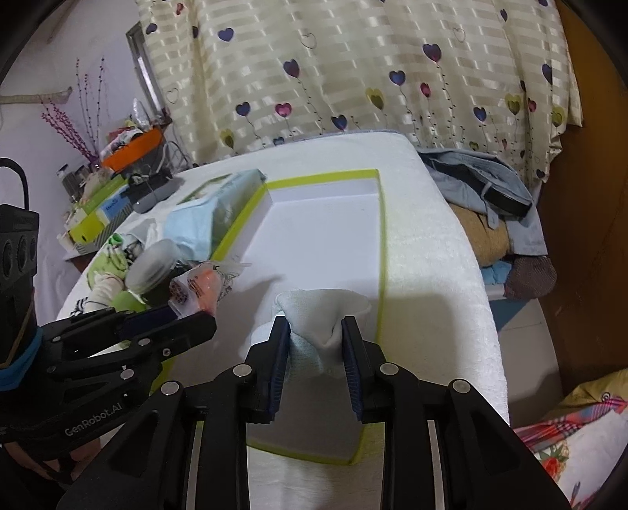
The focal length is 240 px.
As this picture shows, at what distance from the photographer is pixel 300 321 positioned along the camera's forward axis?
11.2cm

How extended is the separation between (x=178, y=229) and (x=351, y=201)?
0.677 feet

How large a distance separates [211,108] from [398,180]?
65.1cm

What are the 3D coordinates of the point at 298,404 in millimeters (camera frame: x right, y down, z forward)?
(-9, 92, 138)

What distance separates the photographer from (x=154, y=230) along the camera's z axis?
333mm

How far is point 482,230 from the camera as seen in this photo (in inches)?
17.59

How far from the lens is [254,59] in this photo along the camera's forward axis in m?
0.51

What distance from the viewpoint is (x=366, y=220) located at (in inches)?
9.95

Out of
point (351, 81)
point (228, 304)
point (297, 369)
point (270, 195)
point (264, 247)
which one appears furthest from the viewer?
point (351, 81)

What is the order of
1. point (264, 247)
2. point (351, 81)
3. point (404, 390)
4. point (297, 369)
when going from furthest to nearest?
point (351, 81), point (264, 247), point (297, 369), point (404, 390)

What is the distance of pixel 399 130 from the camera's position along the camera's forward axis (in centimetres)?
61.8

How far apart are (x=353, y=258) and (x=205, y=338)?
0.14 meters

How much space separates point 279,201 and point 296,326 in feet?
0.79

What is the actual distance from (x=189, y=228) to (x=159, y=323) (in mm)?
135

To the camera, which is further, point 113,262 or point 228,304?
point 113,262

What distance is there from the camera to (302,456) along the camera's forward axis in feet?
0.32

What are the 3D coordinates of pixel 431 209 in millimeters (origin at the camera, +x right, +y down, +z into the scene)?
(133, -60, 244)

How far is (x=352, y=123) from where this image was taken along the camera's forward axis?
61.0 centimetres

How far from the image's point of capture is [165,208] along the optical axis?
0.47m

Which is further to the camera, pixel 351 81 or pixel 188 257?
pixel 351 81

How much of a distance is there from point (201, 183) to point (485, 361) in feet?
1.97

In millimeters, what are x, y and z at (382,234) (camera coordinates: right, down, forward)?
(60, -25, 200)
